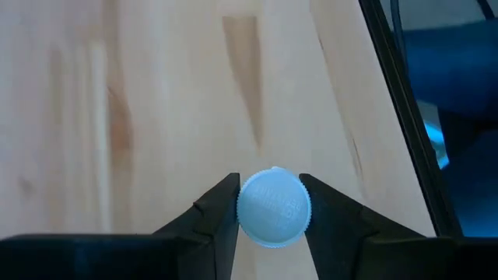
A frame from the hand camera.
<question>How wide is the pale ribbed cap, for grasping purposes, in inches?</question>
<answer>1.0 inches</answer>
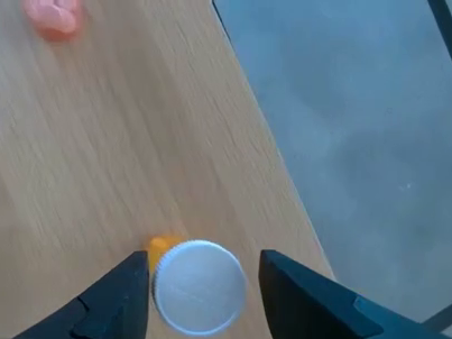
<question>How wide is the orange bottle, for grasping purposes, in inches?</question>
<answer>1.0 inches</answer>
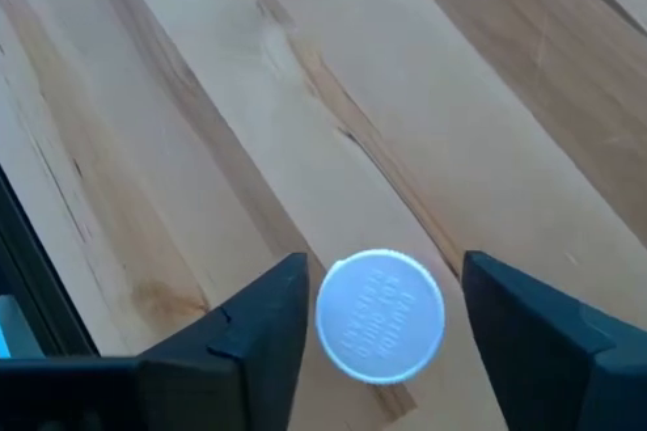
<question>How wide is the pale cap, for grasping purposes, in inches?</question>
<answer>1.0 inches</answer>
